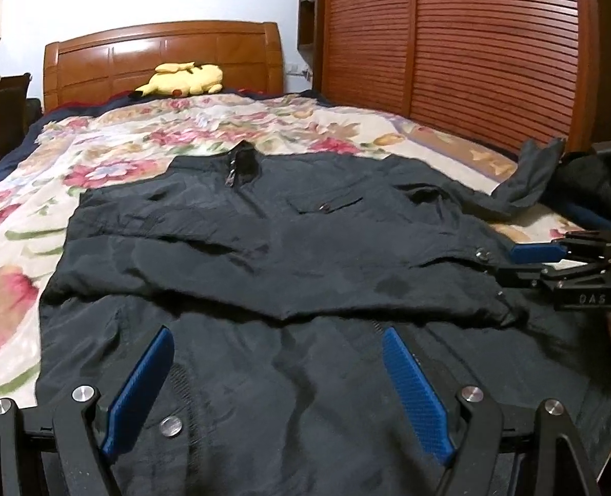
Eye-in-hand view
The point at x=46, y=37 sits 39.3 inches from the camera.
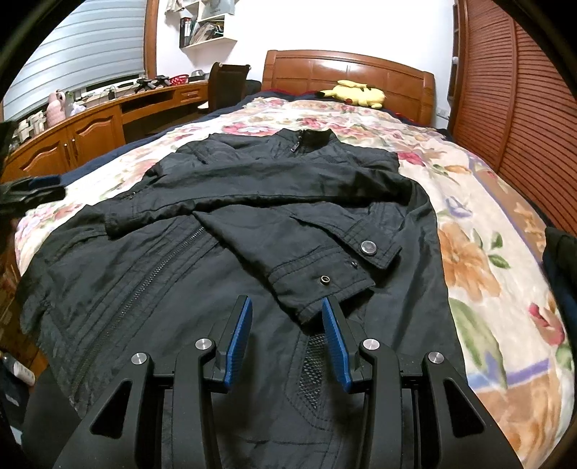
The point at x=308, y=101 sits 51.9 inches from the camera.
